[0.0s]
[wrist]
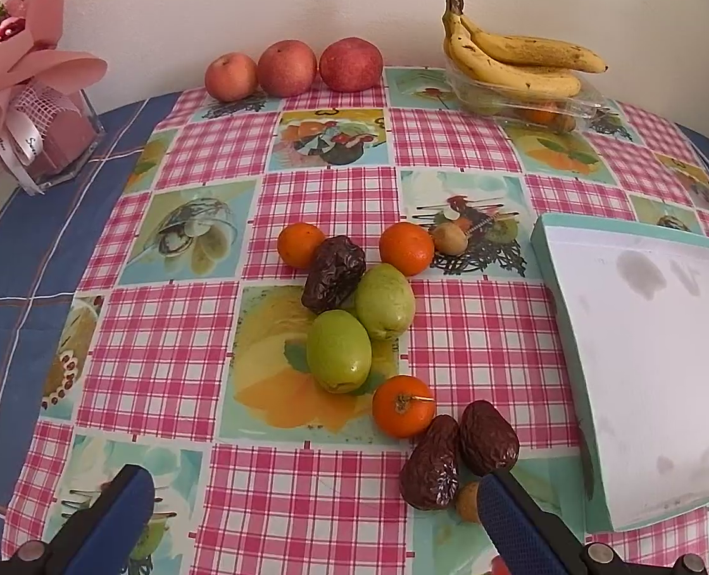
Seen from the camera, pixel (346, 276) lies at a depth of 25.8 cm.
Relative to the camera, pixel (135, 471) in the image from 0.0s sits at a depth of 8.1 cm.
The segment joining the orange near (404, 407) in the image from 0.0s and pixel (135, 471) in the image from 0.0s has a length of 14.7 cm.
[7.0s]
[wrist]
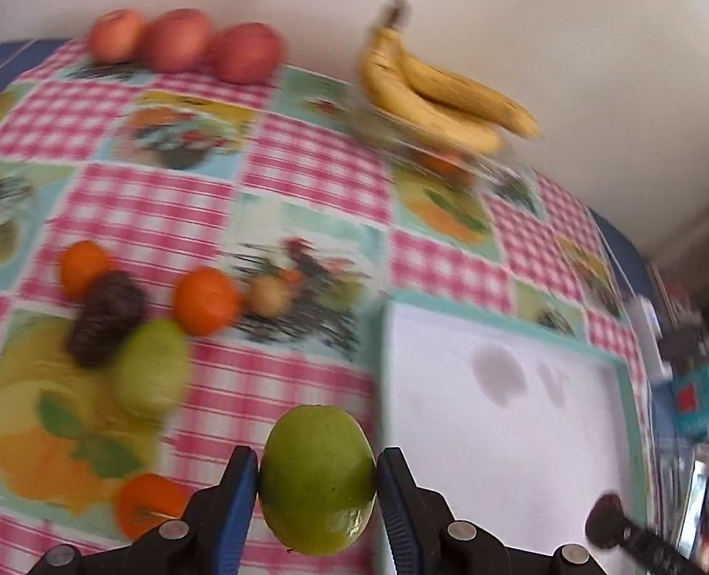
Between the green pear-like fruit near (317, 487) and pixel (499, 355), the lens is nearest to the green pear-like fruit near (317, 487).
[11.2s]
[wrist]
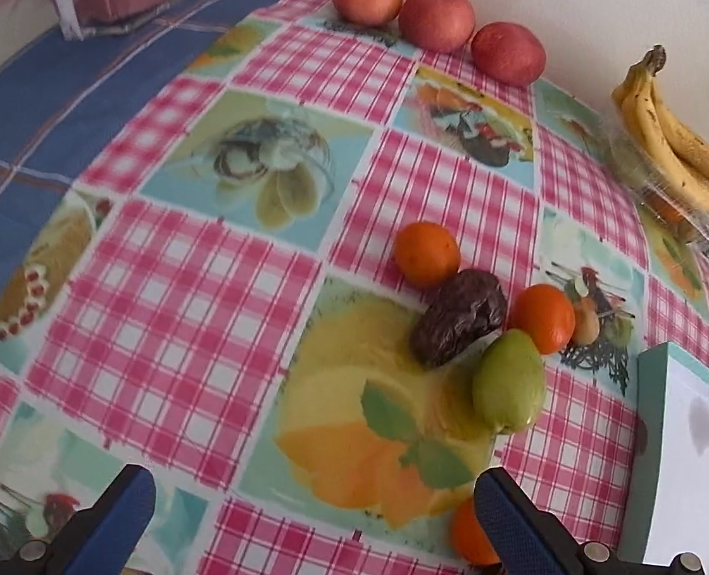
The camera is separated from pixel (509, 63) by 31.7 cm.
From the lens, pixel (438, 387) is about 18.7 cm away.
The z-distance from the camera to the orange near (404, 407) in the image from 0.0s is 20.1 cm.
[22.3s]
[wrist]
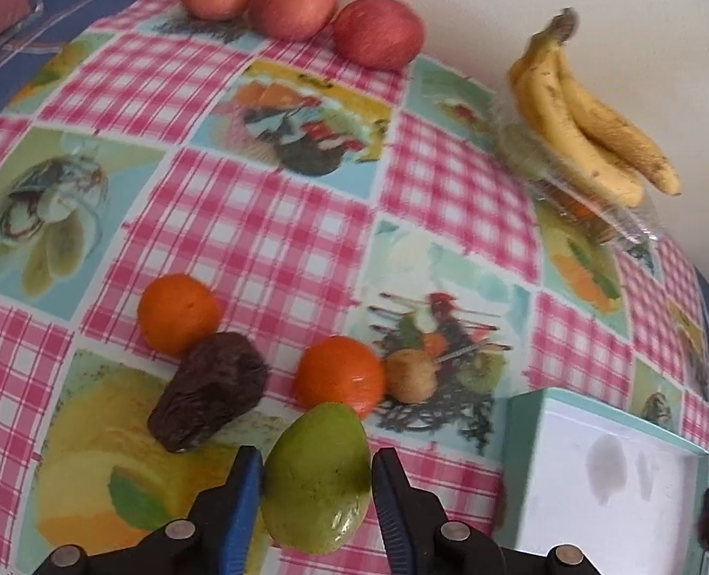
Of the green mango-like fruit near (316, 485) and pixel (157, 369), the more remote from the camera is pixel (157, 369).
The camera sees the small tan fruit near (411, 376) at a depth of 17.3 cm.
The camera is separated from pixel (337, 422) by 12.0 cm.
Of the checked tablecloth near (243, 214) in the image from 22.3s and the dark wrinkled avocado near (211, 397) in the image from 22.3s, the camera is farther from the checked tablecloth.
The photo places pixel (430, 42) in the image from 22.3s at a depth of 34.9 cm.
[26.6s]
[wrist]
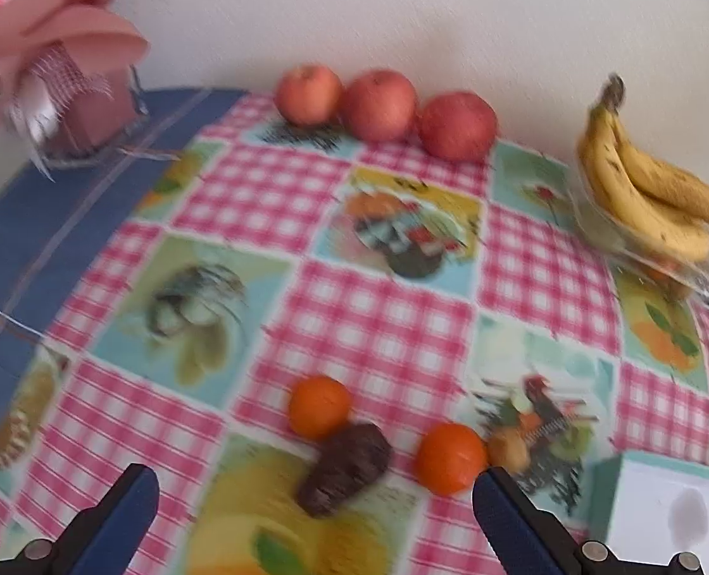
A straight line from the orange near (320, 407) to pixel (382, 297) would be 9.6 cm long.
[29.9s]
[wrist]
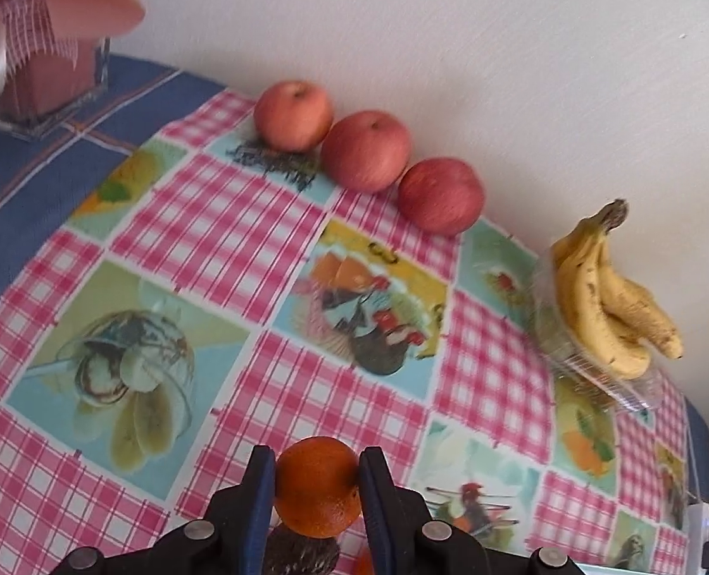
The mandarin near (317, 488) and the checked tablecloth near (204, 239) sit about 20.1 cm from each other.
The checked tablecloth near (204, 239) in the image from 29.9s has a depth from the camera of 25.5 cm.
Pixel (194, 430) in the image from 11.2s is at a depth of 15.3 cm.
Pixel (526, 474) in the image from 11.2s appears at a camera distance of 17.6 cm.
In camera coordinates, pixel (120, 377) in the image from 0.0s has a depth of 24.7 cm.
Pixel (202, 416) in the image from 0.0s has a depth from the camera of 22.9 cm.
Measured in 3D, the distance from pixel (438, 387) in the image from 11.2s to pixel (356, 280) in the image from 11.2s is 6.9 cm.
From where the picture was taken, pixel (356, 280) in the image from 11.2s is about 20.3 cm away.
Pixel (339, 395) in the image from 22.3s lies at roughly 15.0 cm from the camera.
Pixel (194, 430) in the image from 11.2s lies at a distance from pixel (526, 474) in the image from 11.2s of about 17.0 cm.
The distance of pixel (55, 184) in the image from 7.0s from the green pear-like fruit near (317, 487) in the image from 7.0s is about 28.0 cm.
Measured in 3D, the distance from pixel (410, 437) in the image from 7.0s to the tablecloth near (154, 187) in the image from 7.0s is 24.6 cm.
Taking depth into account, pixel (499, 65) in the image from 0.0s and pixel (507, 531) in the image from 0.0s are 42.2 cm apart.
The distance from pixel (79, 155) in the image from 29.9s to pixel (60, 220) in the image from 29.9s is 8.0 cm.
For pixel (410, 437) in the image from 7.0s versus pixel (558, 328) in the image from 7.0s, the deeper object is pixel (558, 328) in the image from 7.0s.
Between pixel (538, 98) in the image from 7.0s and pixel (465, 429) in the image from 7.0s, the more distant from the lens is pixel (538, 98) in the image from 7.0s.
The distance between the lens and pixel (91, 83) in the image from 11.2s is 24.7 cm.
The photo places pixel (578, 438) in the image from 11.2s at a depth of 19.2 cm.
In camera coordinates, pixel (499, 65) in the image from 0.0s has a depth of 34.8 cm.
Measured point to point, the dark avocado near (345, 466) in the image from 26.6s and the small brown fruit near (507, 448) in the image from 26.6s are 9.0 cm apart.
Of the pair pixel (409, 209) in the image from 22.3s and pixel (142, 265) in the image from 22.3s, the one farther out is pixel (409, 209) in the image from 22.3s.
